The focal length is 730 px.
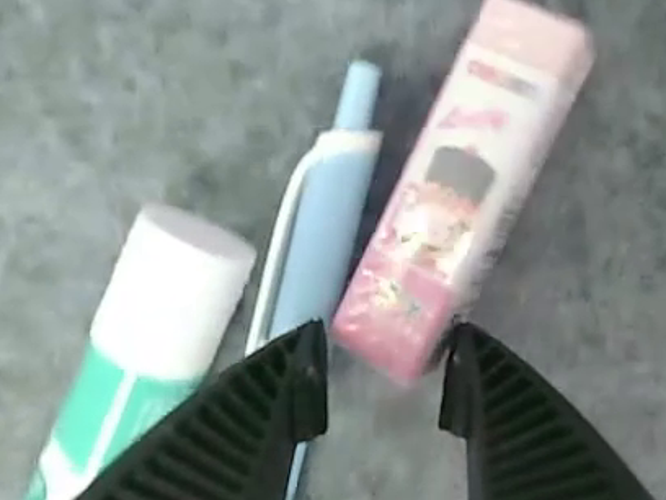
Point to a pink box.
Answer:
(467, 208)

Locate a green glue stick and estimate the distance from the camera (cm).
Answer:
(121, 363), 12.7 cm

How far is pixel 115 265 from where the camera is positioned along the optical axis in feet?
0.460

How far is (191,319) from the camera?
0.127 metres

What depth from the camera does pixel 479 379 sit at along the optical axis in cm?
11.2

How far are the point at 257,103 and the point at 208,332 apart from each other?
0.136ft

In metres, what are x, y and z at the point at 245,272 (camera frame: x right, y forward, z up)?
(-0.015, 0.132, -0.004)

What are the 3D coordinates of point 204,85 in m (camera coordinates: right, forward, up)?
(-0.023, 0.134, 0.029)

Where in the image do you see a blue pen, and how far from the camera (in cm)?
(317, 218), 13.1 cm

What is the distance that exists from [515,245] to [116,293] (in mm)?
71

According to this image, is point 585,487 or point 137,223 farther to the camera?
point 137,223

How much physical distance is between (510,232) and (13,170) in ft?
0.298

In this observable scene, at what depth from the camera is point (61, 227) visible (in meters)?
0.140

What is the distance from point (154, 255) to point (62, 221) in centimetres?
2.6

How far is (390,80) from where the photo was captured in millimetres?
131

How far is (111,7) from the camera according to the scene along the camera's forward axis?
5.22 inches

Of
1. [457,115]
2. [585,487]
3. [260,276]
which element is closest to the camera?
[585,487]

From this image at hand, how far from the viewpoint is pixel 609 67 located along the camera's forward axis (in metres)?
0.128

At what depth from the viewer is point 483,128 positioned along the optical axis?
11.6 cm
